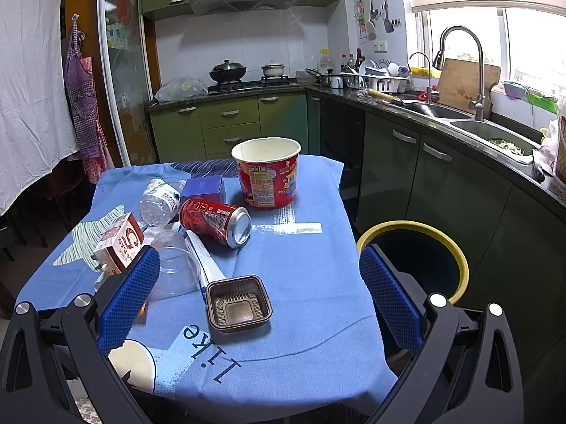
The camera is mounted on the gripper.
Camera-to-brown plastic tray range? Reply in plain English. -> The brown plastic tray has a depth from the camera of 28.0 cm.
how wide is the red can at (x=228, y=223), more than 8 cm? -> No.
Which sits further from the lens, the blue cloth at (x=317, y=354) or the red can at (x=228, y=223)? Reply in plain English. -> Of the red can at (x=228, y=223) and the blue cloth at (x=317, y=354), the one with the larger depth is the red can.
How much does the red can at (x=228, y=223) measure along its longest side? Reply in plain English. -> The physical length of the red can at (x=228, y=223) comes to roughly 12.3 cm.
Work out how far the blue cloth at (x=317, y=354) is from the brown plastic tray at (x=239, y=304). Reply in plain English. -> The distance from the blue cloth at (x=317, y=354) to the brown plastic tray at (x=239, y=304) is 11.5 cm.
